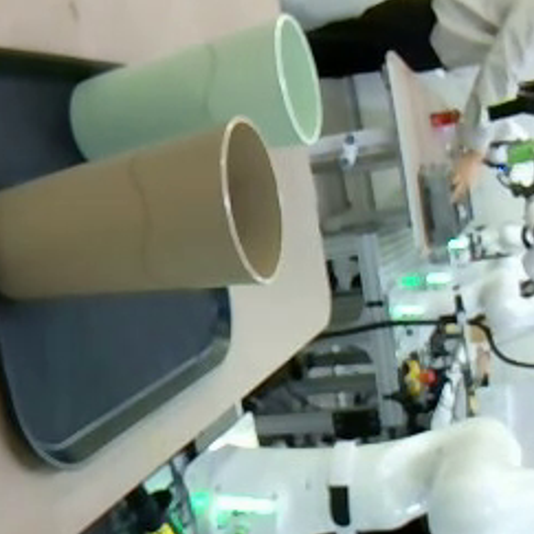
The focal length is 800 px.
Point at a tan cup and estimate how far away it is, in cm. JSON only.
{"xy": [176, 216], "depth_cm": 37.5}
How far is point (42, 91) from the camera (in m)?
0.502
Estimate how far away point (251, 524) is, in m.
0.984
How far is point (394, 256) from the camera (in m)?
2.764
